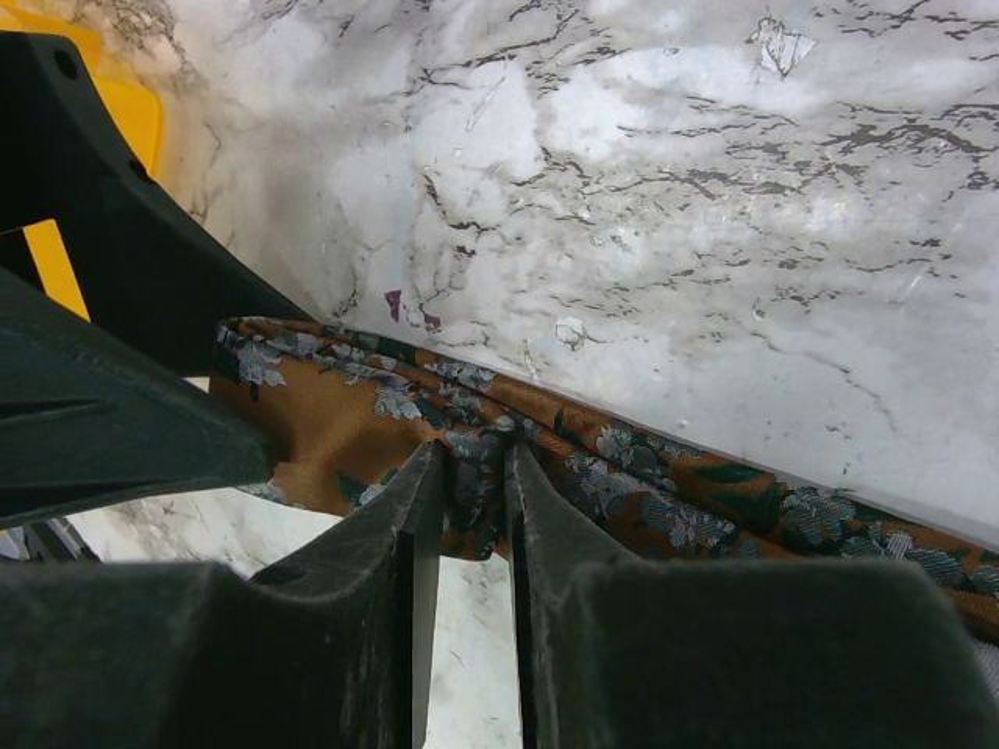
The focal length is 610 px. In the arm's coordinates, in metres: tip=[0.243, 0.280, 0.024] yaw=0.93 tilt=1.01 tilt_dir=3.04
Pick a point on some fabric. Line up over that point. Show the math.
Fabric: at (345, 401)
Going straight down, the gripper lands at: (480, 459)
Offset right in the image ≈ -0.024 m
Offset up in the image ≈ 0.014 m
Image right, in the arm's axes = (cos(yaw), sin(yaw)) = (cos(0.93), sin(0.93)) = (0.598, 0.802)
Image up, in the arm's axes = (-sin(yaw), cos(yaw)) = (-0.802, 0.598)
Move = offset right × image right + offset up × image up = -0.024 × (0.598, 0.802) + 0.014 × (-0.802, 0.598) = (-0.026, -0.011) m
New position = tip + move = (0.243, 0.280) + (-0.026, -0.011) = (0.217, 0.269) m
Distance to move = √((-0.026)² + (-0.011)²) = 0.028 m
Lined up before the move (within 0.02 m)? 0.028 ≥ 0.02, so no
